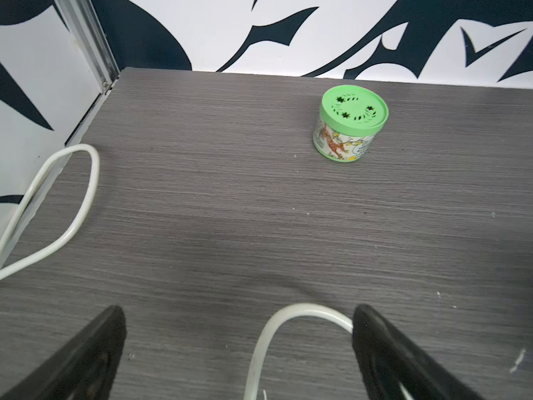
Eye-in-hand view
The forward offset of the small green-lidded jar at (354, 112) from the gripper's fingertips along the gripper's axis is 0.185 m.
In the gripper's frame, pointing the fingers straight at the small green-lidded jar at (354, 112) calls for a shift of 0.122 m to the right and 0.039 m up.
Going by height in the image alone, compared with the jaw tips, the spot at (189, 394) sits lower.
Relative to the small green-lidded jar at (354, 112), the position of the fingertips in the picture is lower.
